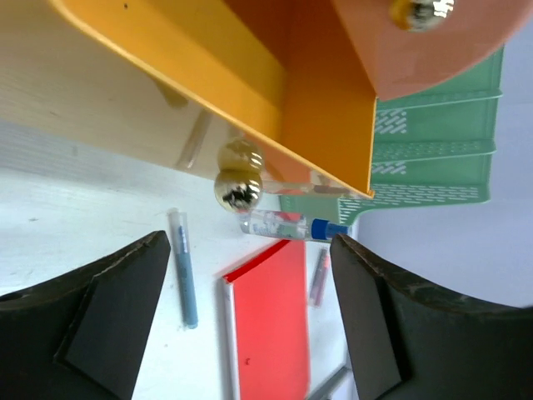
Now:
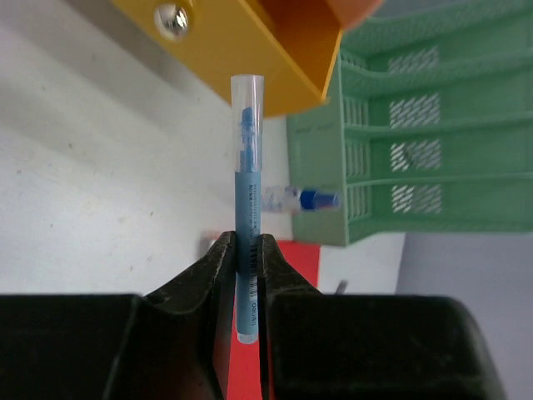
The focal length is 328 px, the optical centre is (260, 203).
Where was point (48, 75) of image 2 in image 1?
[33, 199]
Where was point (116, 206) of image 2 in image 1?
hidden
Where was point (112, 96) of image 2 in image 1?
[106, 185]
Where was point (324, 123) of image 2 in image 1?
hidden
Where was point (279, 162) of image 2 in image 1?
hidden
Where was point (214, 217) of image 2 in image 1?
[223, 254]
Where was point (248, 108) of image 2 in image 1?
moved
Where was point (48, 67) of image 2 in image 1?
[30, 189]
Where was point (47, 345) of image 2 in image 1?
on the gripper
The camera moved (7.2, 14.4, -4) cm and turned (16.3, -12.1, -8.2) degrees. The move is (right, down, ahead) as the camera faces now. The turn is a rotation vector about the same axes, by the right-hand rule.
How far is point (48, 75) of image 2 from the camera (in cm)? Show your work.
In image 1: (33, 199)
Lens distortion: small
Without the rotation = (33, 199) rotated by (-16.3, 12.1, 8.2) degrees = (116, 264)
Disparity in y = 264 - 75 = 189 px
Pixels from centre = 264 - 203 = 61 px
Depth = (focal length * move down - pixels from centre * move ahead) / disparity = (328 * 14.4 - 61 * (-4)) / 189 = (4723.2 - (-244)) / 189 = 4967.2 / 189 = 26.3 cm
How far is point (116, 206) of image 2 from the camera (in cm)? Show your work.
In image 1: hidden, so can't triangulate
Estimated depth: about 30.1 cm
